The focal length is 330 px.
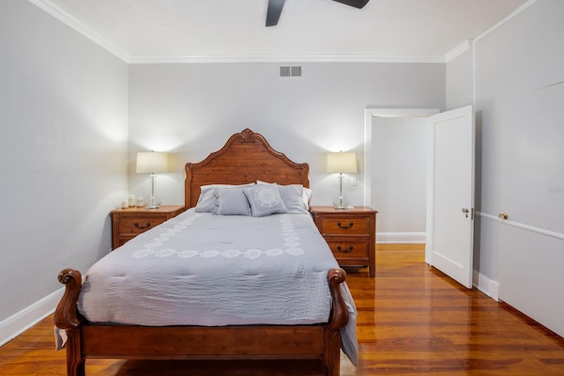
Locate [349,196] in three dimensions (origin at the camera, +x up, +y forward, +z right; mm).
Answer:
(-118, 4270, 888)

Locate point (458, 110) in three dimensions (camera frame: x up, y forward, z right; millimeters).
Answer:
(832, 3502, 1897)

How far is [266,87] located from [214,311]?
10.2ft

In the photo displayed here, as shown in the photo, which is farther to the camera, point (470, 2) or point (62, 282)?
point (470, 2)

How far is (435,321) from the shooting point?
267cm

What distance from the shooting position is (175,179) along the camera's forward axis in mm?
4268

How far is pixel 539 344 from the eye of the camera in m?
2.33

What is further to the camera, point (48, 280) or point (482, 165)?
point (482, 165)

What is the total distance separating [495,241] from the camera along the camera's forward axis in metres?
3.19

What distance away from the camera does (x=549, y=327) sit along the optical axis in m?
2.52

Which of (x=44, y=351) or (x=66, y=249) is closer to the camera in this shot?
(x=44, y=351)

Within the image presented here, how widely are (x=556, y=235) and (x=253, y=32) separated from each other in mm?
3250

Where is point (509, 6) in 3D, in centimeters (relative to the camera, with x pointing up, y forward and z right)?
(159, 287, 199)

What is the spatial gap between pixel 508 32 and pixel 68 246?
4.62 metres

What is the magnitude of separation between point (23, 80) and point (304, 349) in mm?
2881

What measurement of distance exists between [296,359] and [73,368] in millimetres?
1267

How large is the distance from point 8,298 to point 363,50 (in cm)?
424

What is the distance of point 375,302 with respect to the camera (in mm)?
3069

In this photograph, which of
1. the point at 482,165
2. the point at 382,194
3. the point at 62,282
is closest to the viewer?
the point at 62,282

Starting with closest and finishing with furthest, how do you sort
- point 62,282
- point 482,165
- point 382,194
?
point 62,282
point 482,165
point 382,194

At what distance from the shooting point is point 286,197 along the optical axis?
3.69 metres

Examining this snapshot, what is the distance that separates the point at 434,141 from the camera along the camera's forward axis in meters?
4.04

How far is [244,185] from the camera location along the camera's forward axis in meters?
3.95
